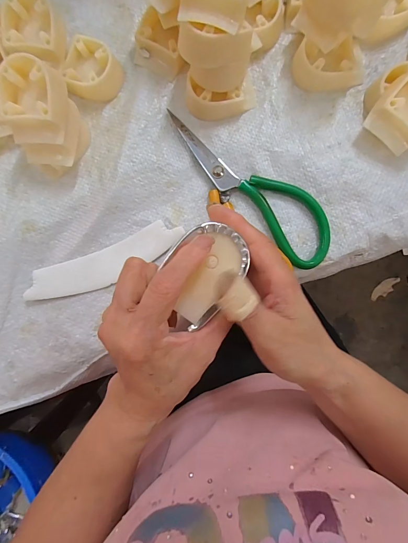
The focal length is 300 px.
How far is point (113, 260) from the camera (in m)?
0.28
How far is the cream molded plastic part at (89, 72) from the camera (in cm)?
28.0
